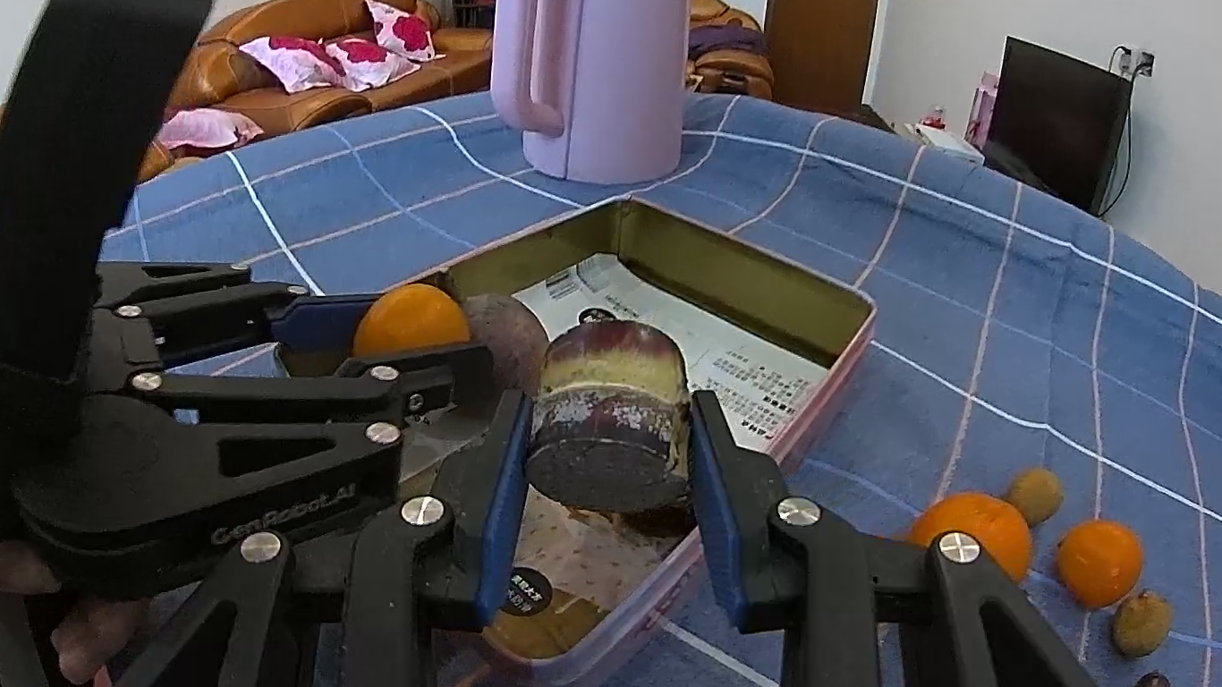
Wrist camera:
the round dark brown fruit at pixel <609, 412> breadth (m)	0.030
